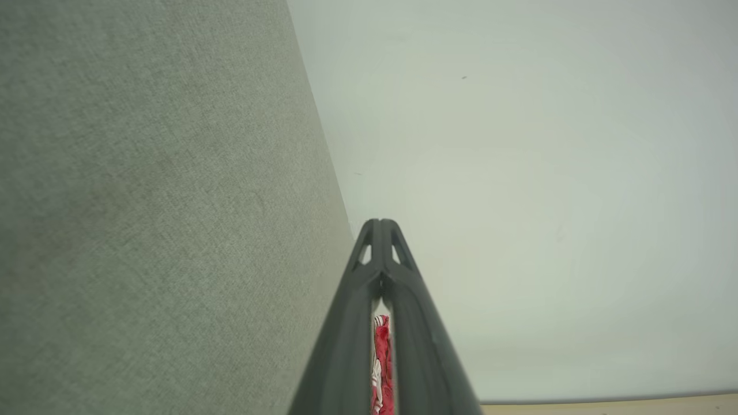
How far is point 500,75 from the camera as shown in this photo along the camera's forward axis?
21.36 inches

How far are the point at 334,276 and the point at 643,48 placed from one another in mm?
660

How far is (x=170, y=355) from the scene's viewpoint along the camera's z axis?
0.141 m

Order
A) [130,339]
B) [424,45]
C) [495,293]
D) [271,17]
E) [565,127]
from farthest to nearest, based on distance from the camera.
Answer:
[495,293] → [565,127] → [424,45] → [271,17] → [130,339]

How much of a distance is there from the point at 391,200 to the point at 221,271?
559mm

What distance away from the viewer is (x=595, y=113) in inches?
21.93

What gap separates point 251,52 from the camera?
231 mm

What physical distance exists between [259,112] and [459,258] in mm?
707

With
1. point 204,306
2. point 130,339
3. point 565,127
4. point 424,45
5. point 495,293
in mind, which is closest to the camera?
point 130,339

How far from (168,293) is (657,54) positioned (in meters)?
0.767

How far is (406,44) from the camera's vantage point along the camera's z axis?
515mm

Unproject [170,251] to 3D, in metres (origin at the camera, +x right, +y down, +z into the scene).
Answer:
(-0.106, 0.017, 0.145)

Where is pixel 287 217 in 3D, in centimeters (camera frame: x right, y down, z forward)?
(-7.8, -0.2, 26.2)

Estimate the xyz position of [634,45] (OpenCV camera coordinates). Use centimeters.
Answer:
(47.2, -30.9, 46.4)

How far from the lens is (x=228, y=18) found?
0.203 m

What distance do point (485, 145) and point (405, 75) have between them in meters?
0.237

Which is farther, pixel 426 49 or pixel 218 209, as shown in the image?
pixel 426 49

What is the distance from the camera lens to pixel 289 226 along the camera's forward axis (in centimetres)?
26.5

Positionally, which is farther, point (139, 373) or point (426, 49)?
point (426, 49)

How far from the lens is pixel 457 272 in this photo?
0.838m

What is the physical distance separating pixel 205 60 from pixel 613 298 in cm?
113.2

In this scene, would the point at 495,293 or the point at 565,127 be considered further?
the point at 495,293

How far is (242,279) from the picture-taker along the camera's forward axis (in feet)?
0.639
